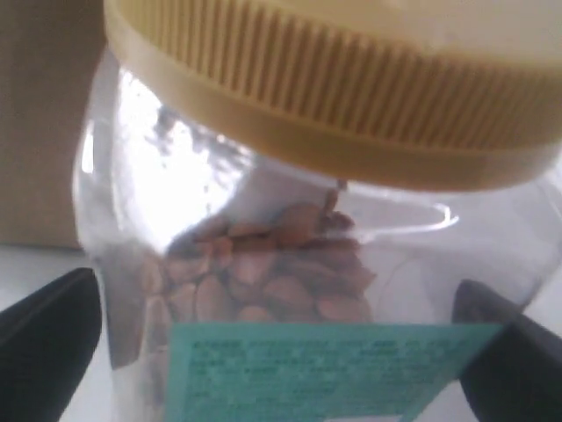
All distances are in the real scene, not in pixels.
Question: Calculate the distance from the point at 32,250 to the point at 86,315. No need to be exact. Reply in plain English.
Answer: The straight-line distance between the point at 32,250 and the point at 86,315 is 11 cm.

Question: Report the point-to-point distance between the point at 498,324 and the point at 43,201. No need to be exact. Reply in plain English.
Answer: The point at 43,201 lies at a distance from the point at 498,324 of about 17 cm.

Question: How far from the camera would you say the point at 32,250 is? No need to be exact. Reply in plain English.
Answer: Measured from the camera, the point at 32,250 is 20 cm away.

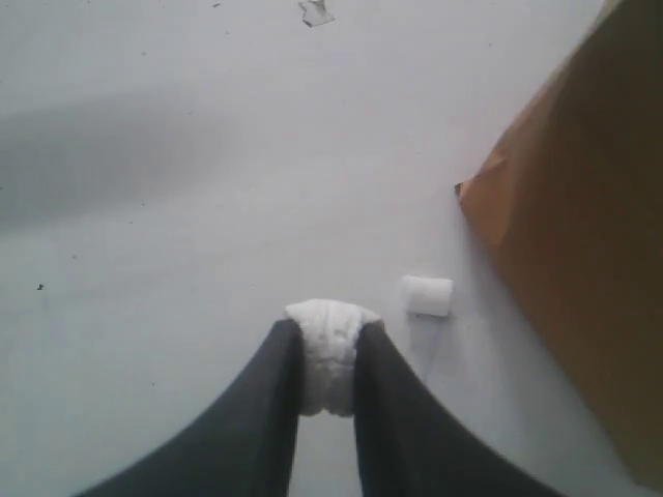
Question: Calculate the distance from the white scrap at 329,320 to the point at 411,275. No need to be exact. Reply in plain English.
Answer: The straight-line distance between the white scrap at 329,320 and the point at 411,275 is 20 cm.

Question: Report the point-to-point distance between the point at 191,464 and the point at 524,313. No need to be exact. Reply in plain English.
Answer: The point at 524,313 lies at a distance from the point at 191,464 of about 29 cm.

Question: How far from the camera would you say the white scrap at 329,320 is? No need to be exact. Reply in plain English.
Answer: Measured from the camera, the white scrap at 329,320 is 12 cm away.

